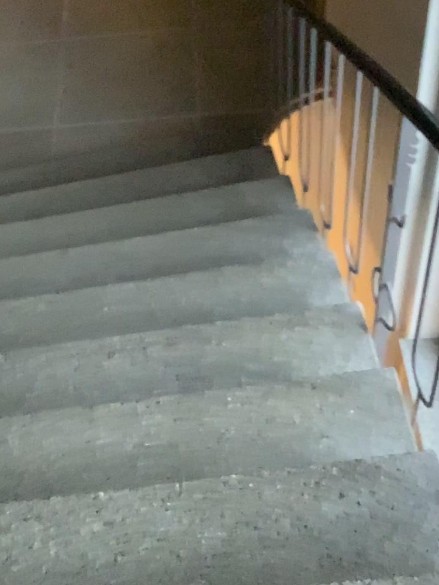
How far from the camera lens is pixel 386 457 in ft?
7.56

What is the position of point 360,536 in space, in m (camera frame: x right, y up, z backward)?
(0.30, -0.51, -2.08)

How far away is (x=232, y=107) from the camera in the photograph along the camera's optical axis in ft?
14.9

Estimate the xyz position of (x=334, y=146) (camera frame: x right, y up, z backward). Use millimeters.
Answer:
(385, 488, -3133)

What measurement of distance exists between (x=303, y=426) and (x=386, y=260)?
82cm

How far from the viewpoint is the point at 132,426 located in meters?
2.48

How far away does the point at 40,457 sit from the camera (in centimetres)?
240

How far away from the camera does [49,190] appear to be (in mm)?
4029

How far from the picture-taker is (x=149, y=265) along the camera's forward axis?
3308mm

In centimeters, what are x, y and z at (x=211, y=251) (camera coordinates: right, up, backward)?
(-3, 14, -334)

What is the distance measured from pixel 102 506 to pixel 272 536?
391 mm

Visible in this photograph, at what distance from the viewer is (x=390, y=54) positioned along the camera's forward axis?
3113 millimetres

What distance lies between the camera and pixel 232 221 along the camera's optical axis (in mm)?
3544

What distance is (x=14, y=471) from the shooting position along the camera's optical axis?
2.37 meters
